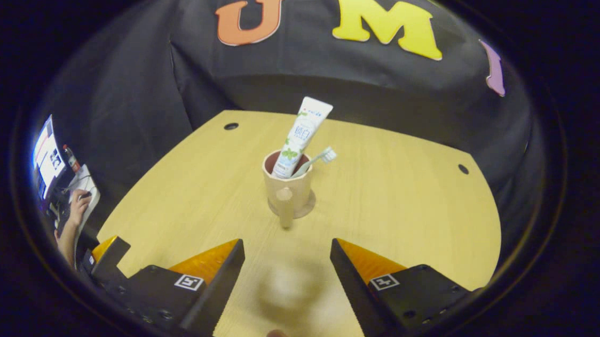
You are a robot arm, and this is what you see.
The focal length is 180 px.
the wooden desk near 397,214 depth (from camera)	28.7 cm
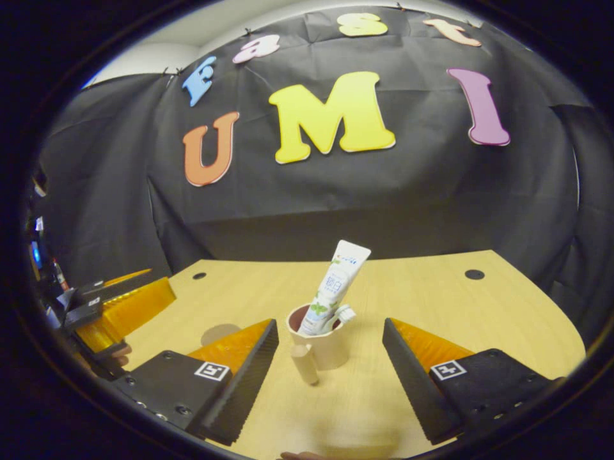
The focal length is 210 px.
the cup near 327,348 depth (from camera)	19.9 cm
